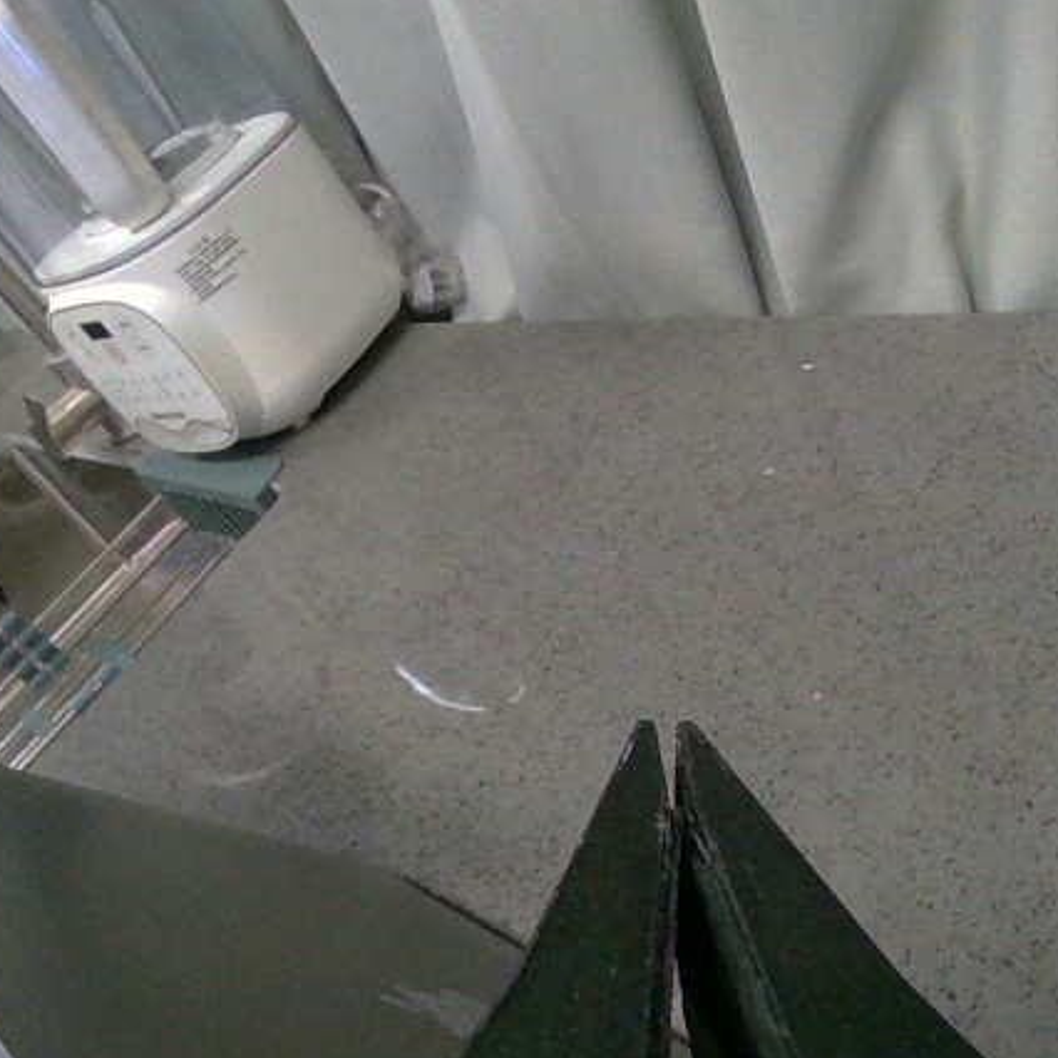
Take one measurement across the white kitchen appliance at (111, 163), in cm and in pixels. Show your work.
True size ~ 21.9 cm
Endpoints: (5, 240), (255, 59)
Size in pixels = sqrt((255 - 5)**2 + (240 - 59)**2) = 309 px
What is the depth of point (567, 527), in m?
0.51
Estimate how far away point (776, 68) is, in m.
0.44
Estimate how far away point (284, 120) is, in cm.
69.1
